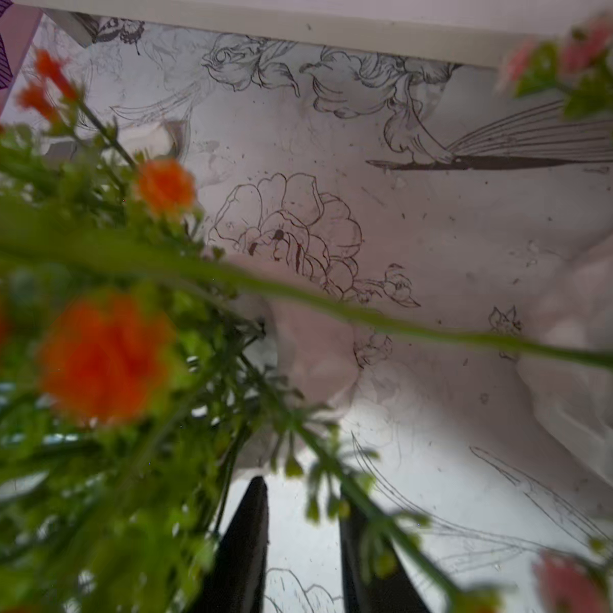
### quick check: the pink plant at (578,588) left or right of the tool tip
Looks like right.

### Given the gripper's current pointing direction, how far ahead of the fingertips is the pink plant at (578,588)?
Something like 15 mm.

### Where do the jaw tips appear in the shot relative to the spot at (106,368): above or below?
The jaw tips appear below the spot at (106,368) in the shot.

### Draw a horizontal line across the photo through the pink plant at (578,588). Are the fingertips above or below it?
In the photo, the fingertips are above the pink plant at (578,588).

